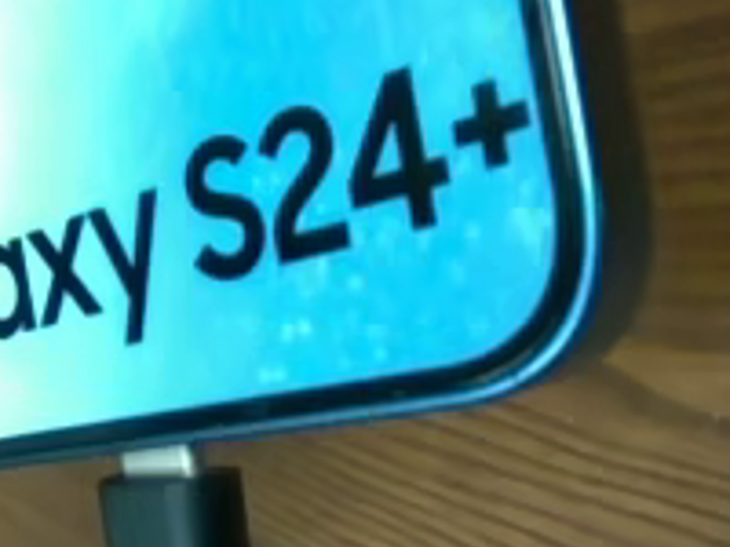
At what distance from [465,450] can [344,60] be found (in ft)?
0.75

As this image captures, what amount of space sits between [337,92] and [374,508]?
0.25 m

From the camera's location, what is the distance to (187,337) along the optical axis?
0.252 feet

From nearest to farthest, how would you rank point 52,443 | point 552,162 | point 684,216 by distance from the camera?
point 552,162 < point 52,443 < point 684,216

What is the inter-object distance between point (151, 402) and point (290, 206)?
0.059ft

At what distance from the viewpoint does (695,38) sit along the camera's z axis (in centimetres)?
27.7

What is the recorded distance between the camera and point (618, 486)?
25.9cm

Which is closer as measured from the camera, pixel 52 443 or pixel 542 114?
pixel 542 114

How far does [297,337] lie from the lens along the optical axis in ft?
0.23

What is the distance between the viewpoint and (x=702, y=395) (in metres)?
0.25

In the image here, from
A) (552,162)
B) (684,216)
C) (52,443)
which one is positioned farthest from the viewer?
(684,216)

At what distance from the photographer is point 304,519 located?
32.1cm

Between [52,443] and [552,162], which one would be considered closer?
[552,162]

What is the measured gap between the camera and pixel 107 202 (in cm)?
8.1

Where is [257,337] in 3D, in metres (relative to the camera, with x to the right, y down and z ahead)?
(-0.007, 0.004, 0.073)

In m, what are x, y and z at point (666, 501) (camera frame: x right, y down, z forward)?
(0.062, 0.048, 0.251)

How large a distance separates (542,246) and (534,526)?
0.717ft

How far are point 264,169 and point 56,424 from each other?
0.03 meters

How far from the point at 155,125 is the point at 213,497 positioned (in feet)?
0.09

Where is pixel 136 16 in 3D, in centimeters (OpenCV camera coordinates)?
(-1.5, -1.7, 7.8)

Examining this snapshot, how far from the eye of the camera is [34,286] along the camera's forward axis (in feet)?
0.28

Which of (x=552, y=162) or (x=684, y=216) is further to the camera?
(x=684, y=216)

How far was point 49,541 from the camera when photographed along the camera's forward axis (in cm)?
40.8
